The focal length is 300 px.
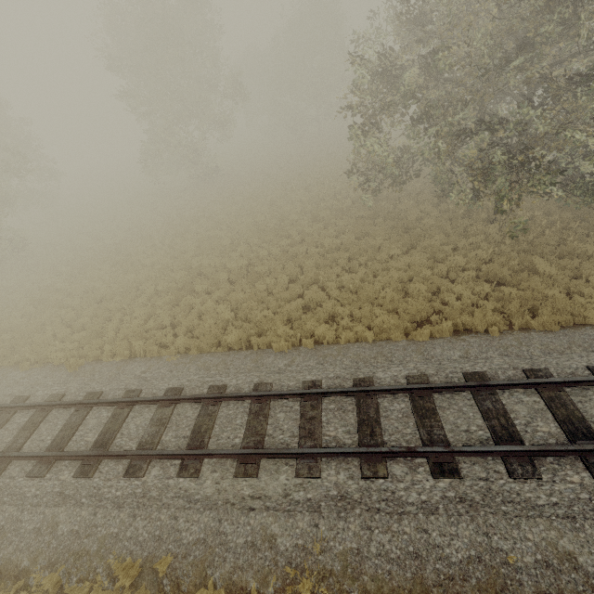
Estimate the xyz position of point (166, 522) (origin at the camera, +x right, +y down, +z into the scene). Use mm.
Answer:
(-2754, 4754, 6273)

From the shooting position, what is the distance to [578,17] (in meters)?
6.75

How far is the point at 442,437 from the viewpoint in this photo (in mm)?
6430

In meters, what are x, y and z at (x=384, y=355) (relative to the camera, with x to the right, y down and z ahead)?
(2.59, 1.71, 8.77)

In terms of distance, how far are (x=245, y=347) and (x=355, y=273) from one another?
599cm

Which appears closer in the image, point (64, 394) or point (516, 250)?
point (64, 394)

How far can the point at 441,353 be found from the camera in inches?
333

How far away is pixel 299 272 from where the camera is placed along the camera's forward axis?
1401 centimetres

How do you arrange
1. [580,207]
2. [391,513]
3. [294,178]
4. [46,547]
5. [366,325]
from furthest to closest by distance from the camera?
[294,178] > [580,207] > [366,325] > [46,547] > [391,513]

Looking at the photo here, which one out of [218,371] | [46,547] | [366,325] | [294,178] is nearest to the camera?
[46,547]

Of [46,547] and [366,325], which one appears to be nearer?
[46,547]

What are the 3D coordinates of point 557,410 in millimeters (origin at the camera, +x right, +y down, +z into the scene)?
(5650, 2467, 6445)

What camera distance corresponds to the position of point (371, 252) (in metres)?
13.8

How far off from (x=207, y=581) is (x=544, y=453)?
271 inches

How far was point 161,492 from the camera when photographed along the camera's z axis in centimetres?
666

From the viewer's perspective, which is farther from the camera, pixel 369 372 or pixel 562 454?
pixel 369 372

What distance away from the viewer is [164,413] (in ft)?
27.1

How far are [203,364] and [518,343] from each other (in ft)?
30.9

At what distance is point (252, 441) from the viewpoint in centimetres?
714

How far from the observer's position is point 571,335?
817 centimetres

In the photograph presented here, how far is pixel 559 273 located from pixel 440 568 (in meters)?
10.5

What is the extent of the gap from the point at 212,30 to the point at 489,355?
33424 mm
